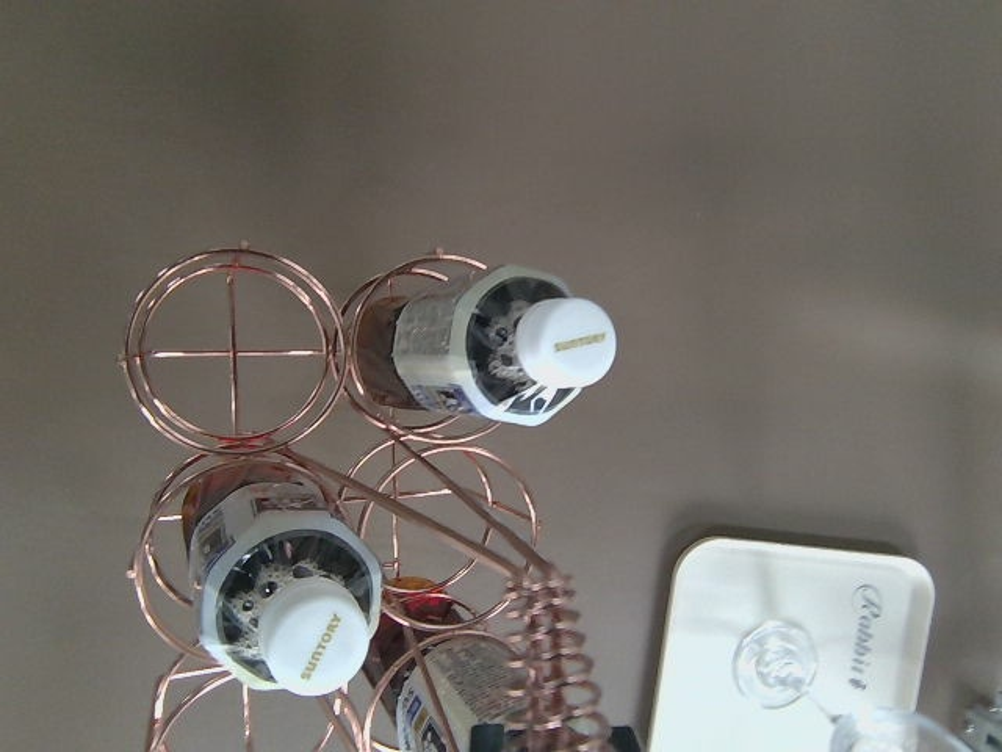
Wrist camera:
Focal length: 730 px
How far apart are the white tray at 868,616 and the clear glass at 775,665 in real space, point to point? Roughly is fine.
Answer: ~0.09 m
